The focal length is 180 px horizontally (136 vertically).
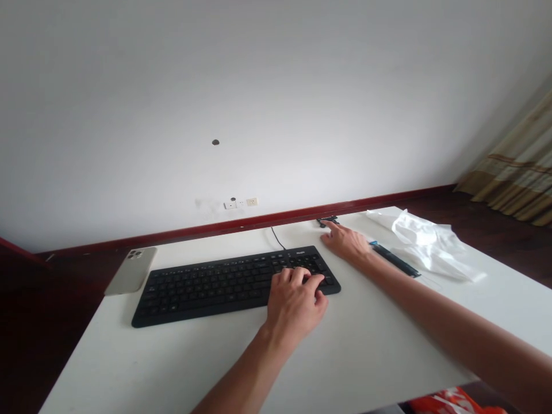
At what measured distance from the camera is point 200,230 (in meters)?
1.546

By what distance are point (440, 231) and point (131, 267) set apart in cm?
86.8

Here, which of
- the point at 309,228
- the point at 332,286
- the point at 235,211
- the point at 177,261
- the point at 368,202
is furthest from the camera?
the point at 368,202

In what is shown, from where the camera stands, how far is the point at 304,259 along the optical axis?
0.454m

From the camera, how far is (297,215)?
71.71 inches

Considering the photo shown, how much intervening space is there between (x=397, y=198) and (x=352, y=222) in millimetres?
1645

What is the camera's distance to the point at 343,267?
1.421 ft

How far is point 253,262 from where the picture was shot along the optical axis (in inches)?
17.37

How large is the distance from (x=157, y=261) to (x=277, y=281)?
1.135 feet

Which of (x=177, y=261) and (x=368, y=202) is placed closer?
(x=177, y=261)

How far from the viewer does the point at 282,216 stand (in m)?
1.750

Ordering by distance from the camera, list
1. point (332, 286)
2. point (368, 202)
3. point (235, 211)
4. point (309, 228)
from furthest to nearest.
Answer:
point (368, 202)
point (235, 211)
point (309, 228)
point (332, 286)

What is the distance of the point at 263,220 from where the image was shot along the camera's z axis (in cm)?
170.0

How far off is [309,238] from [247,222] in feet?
3.906

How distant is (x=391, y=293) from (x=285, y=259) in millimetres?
215

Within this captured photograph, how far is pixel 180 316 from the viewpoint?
33.3 cm

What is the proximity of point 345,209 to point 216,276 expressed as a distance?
1.753 m

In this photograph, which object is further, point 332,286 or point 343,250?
point 343,250

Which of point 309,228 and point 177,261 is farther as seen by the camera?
point 309,228

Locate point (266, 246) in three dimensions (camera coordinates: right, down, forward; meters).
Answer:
(-0.030, 0.145, 0.502)

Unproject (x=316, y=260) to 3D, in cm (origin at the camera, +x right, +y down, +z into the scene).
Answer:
(9.6, 17.3, 44.9)

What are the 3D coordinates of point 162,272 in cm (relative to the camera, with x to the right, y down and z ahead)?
(-28.1, 21.6, 41.3)

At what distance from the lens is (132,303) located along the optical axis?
1.196 ft
